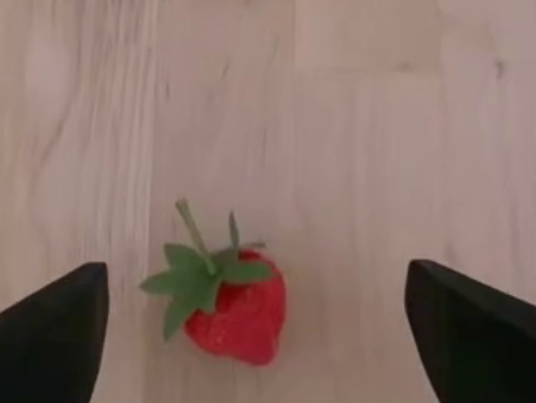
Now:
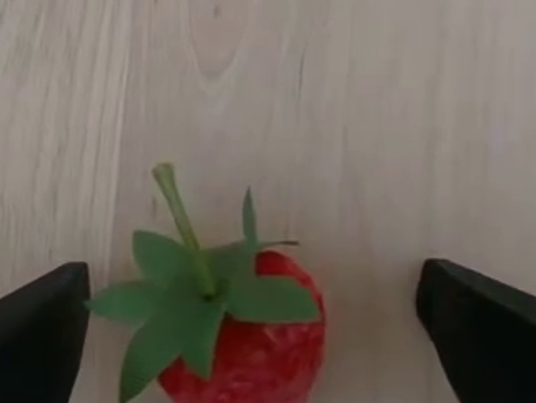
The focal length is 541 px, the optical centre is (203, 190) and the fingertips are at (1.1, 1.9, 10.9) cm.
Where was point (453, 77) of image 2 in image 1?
[360, 136]
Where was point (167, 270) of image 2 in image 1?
[185, 264]
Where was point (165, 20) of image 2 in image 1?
[176, 108]
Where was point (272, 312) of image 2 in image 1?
[246, 279]
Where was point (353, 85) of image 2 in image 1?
[297, 144]
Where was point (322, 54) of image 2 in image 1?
[276, 125]
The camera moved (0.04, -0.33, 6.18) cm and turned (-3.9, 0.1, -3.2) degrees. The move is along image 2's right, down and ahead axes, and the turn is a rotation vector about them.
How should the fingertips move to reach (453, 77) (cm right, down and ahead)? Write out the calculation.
Match in image 1: (360, 136)
Lens distortion: small
Without the rotation = (360, 136) rotated by (3.9, -0.1, 3.2) degrees = (364, 107)
Parallax in x = 364 - 453 = -89 px
Pixels from centre = 364 - 203 = 161 px
Depth = (focal length × move right - pixels from centre × move ahead) / parallax = (541 × 0.04 - 161 × 6.18) / (-89) = (21.64 - 994.98) / (-89) = -973.34 / (-89) = 10.9 cm
Right of the camera = (x - centre x) × depth / focal length = (453 - 203) × 10.9 / 541 = 5.0 cm
Down from the camera = (y - centre y) × depth / focal length = (77 - 190) × 10.9 / 541 = -2.3 cm
Offset = (right, down, depth) - fingertips = (5.0, -2.3, 10.9) - (1.1, 1.9, 10.9) = (3.9, -4.2, 0.0) cm
Between the fingers? no
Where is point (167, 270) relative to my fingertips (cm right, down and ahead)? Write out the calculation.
Match in image 1: (185, 264)
Lens distortion: small
Without the rotation = (185, 264) rotated by (3.9, -0.1, 3.2) degrees = (181, 226)
Parallax in y = 226 - 270 = -44 px
Pixels from centre = 226 - 190 = 36 px
Depth = (focal length × move down - pixels from centre × move ahead) / parallax = (541 × (-0.33) - 36 × 6.18) / (-44) = (-178.53 - 222.48) / (-44) = -401.01 / (-44) = 9.1 cm
Right of the camera = (x - centre x) × depth / focal length = (167 - 203) × 9.1 / 541 = -0.6 cm
Down from the camera = (y - centre y) × depth / focal length = (270 - 190) × 9.1 / 541 = 1.3 cm
Offset = (right, down, depth) - fingertips = (-0.6, 1.3, 9.1) - (1.1, 1.9, 10.9) = (-1.7, -0.6, -1.8) cm
Between the fingers? maybe
